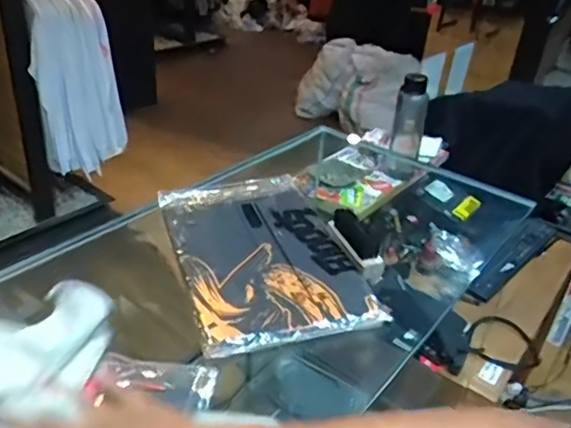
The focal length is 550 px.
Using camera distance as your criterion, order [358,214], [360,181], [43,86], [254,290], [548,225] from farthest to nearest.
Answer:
1. [43,86]
2. [548,225]
3. [360,181]
4. [358,214]
5. [254,290]

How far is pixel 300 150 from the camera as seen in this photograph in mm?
1109

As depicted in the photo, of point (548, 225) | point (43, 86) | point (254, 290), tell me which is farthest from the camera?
point (43, 86)

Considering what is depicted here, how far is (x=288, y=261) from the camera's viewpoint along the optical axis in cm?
64.4

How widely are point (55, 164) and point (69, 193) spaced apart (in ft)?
0.943

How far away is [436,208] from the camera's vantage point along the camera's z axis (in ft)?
4.597

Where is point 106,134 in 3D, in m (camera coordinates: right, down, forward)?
(-0.800, -0.355, 2.455)

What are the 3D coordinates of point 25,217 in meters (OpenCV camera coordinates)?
(-1.211, 0.014, 2.560)

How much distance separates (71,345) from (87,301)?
0.046 meters

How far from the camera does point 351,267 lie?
62.7 cm

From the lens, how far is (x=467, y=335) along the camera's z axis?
3.783ft

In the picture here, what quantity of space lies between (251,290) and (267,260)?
0.058m

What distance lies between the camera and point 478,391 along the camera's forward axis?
1.050 m

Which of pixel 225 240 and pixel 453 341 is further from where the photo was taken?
pixel 453 341

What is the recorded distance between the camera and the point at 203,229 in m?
0.677

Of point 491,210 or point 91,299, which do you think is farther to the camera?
point 491,210

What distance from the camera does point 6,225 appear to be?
2535mm

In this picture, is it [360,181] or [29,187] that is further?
[29,187]

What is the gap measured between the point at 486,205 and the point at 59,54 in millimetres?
1793

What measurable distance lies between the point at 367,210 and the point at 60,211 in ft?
6.350

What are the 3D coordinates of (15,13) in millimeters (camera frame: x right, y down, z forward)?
(-1050, -779, 2133)

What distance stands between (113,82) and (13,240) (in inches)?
31.56

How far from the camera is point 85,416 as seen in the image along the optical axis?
427mm
